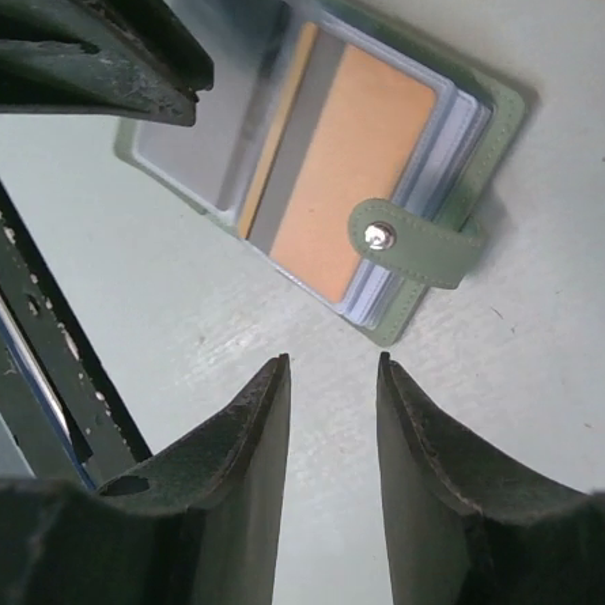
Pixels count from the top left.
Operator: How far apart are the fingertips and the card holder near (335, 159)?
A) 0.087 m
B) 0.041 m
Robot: A)
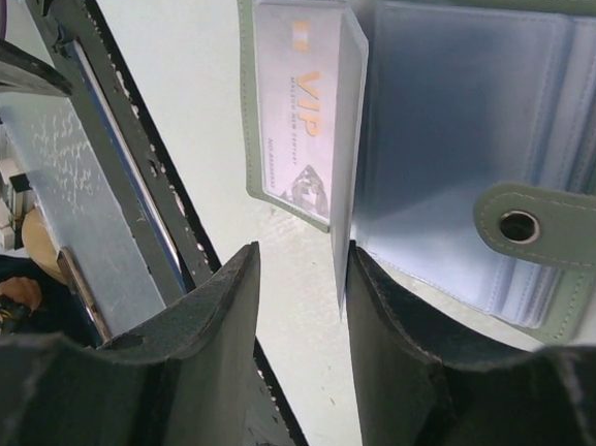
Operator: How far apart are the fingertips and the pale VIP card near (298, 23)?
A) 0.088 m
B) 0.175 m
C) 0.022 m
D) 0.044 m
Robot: A)
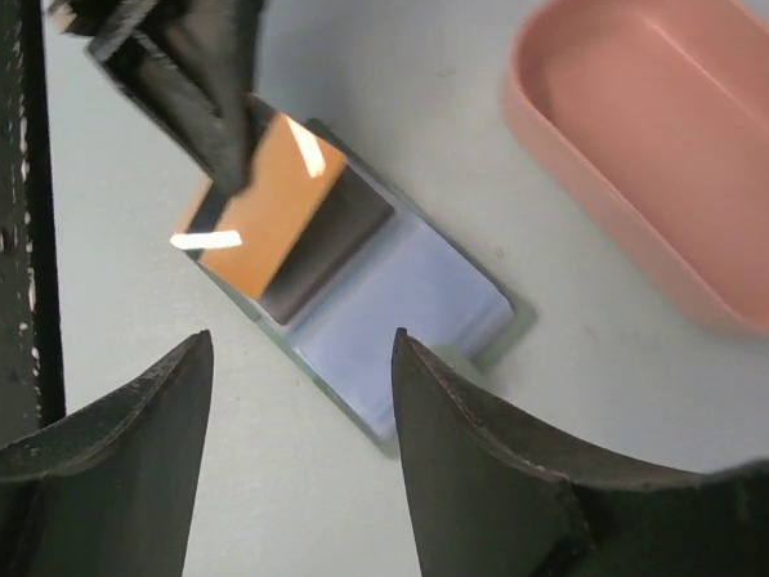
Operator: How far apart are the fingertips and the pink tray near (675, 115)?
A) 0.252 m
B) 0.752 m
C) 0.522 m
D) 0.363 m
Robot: A)
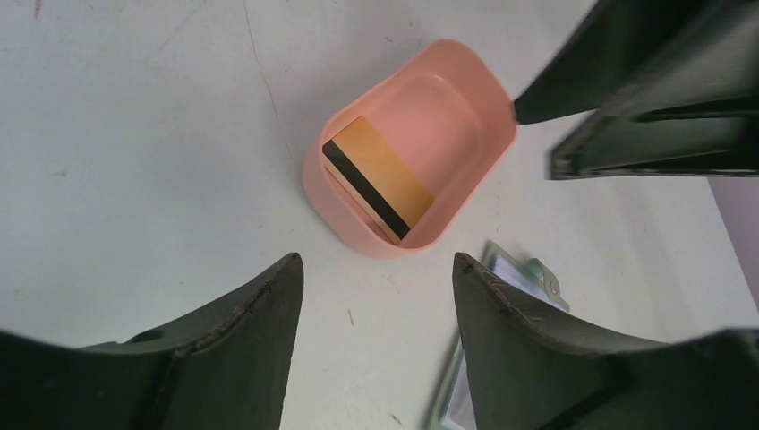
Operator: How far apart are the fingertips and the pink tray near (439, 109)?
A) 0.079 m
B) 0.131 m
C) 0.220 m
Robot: C)
